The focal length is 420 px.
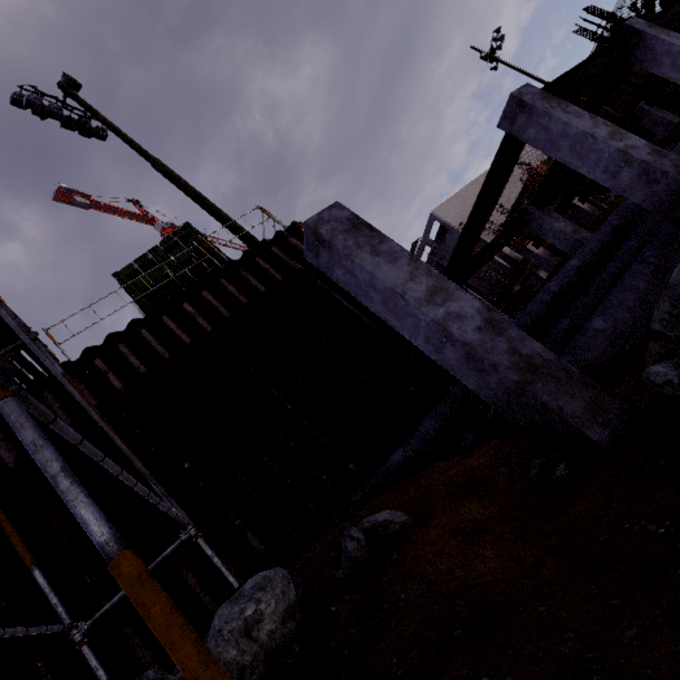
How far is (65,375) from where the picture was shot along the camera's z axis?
6026 mm

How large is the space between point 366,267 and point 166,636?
4.11 meters

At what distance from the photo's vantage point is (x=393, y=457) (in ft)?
22.2

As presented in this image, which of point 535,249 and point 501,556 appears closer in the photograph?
point 501,556

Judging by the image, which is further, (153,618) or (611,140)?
(611,140)

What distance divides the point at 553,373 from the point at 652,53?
32.6 ft

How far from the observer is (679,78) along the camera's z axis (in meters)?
9.61

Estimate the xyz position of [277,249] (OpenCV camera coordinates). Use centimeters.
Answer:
(-148, -215, 996)

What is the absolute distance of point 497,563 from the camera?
10.6ft

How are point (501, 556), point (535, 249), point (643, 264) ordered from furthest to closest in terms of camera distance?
point (535, 249) > point (643, 264) > point (501, 556)

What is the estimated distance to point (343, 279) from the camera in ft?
17.6

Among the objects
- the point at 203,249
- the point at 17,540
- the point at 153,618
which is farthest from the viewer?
the point at 203,249

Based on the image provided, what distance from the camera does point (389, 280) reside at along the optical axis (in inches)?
189

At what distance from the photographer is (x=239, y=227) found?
1175 centimetres

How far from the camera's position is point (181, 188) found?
12622mm

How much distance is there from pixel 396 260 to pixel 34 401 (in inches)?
152

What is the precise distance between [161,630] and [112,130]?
16.3 metres

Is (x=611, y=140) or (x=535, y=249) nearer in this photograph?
(x=611, y=140)

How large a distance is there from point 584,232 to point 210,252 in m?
11.5

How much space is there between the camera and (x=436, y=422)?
7091mm

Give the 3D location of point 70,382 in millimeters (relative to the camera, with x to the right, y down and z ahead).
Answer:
(-3896, 608, 5980)

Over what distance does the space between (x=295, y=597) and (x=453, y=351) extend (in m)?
2.89

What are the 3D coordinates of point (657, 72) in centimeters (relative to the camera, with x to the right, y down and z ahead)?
(726, -612, 980)
